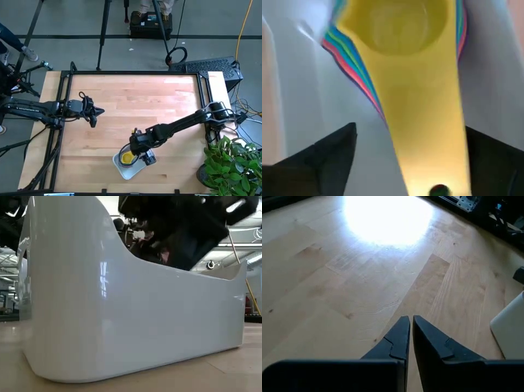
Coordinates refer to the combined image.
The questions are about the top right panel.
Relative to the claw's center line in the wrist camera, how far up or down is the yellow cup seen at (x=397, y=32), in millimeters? 56 up
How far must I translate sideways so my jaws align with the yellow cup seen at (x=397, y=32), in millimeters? 5 to the left
